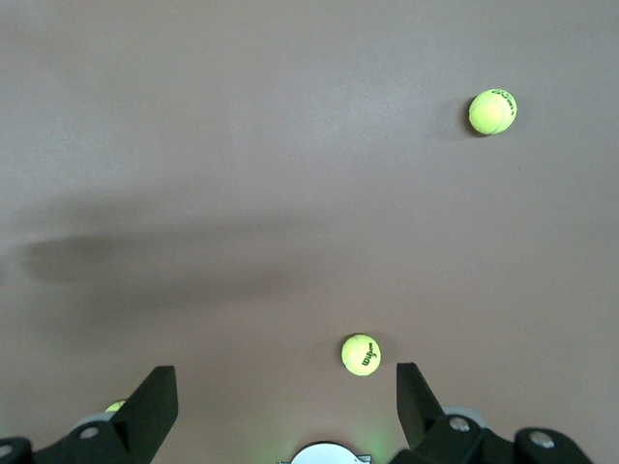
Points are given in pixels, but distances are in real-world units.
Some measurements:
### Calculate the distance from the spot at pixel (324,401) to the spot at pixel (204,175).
About 47 cm

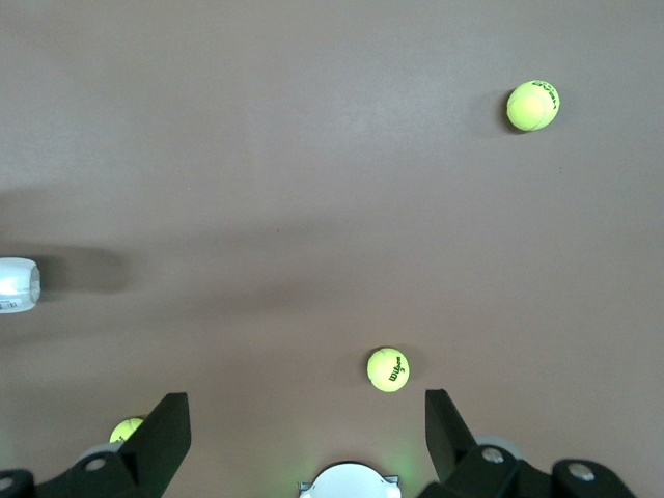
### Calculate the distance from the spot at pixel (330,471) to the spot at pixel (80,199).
About 63 cm

